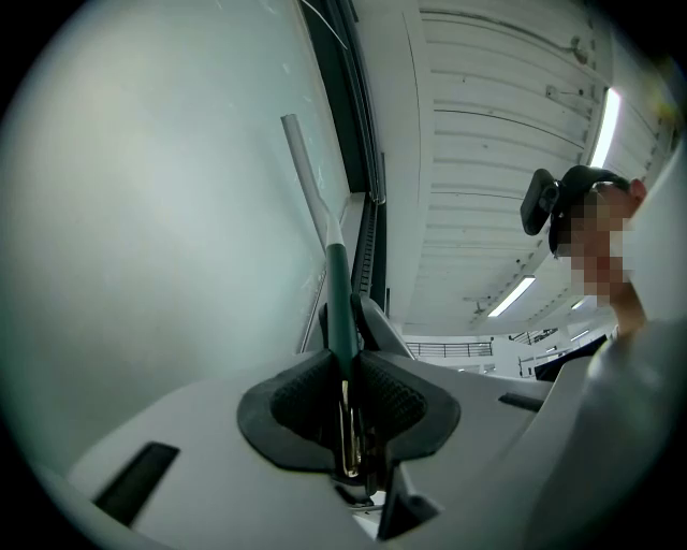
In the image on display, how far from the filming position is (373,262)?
0.35 m

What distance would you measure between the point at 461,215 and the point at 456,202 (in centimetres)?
16.7

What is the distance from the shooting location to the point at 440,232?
161.5cm

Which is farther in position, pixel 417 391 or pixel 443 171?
pixel 443 171

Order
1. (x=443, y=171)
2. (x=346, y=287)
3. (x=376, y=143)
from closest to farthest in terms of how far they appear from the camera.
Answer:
(x=346, y=287) < (x=376, y=143) < (x=443, y=171)

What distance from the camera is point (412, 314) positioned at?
3.03 meters

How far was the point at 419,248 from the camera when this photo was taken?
1607 millimetres

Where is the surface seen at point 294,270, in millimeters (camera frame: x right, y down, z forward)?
(-75, -6, 241)

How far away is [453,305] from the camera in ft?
8.56

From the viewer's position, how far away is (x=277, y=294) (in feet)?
0.67

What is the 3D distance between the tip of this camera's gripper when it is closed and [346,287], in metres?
0.04

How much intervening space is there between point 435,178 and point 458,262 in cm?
120.3

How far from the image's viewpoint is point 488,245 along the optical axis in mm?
1564

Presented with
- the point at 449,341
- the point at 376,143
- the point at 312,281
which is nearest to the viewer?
the point at 312,281

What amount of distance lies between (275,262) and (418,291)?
2615 millimetres

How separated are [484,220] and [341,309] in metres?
2.04

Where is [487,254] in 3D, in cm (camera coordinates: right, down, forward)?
(182.7, -25.4, 165.7)

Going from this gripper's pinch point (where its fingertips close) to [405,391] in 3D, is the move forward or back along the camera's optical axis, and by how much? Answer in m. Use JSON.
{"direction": "back", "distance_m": 0.052}

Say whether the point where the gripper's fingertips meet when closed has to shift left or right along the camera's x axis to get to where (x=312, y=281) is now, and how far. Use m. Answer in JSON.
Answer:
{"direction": "left", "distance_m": 0.065}

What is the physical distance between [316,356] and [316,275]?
0.22 meters

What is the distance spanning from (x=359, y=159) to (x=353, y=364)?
19.90 inches

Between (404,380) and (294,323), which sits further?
(294,323)

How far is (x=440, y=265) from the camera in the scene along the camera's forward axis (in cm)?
198.1

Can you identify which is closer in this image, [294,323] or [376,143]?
[294,323]

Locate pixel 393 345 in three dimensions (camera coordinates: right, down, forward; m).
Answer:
(0.034, 0.049, 0.102)

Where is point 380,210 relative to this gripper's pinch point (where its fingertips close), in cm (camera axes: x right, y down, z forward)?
(10.7, -25.6, 37.6)

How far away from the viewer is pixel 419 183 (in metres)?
1.09
